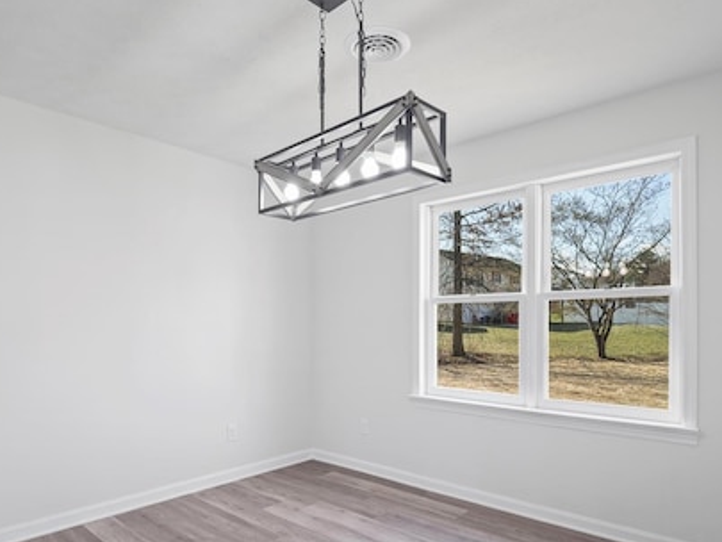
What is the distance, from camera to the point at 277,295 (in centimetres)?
442

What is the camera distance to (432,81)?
9.49 feet

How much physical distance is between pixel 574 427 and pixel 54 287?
329cm

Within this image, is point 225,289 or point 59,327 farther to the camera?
point 225,289

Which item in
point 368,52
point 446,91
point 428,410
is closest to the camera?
point 368,52

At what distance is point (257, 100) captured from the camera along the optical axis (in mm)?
3127

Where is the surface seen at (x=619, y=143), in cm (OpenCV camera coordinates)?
(149, -71, 314)

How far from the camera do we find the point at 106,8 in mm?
2258

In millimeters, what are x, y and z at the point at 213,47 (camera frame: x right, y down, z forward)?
(-705, -1038, 2555)

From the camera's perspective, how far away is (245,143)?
380 cm

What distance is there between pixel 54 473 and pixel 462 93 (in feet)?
10.8

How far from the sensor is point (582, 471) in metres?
3.04

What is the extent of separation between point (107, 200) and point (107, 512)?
2043mm

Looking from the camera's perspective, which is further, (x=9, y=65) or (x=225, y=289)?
(x=225, y=289)

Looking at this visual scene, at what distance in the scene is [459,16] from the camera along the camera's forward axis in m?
2.35

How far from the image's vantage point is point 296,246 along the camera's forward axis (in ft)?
15.2

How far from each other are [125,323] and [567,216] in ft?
9.86

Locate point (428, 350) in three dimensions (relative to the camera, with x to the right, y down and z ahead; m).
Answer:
(0.52, 0.64, 3.99)

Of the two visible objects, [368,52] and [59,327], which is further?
[59,327]

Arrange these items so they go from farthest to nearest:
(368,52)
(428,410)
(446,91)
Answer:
(428,410) → (446,91) → (368,52)

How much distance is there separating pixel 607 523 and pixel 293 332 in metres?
2.76

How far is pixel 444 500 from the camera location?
138 inches

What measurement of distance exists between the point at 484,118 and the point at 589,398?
188 centimetres
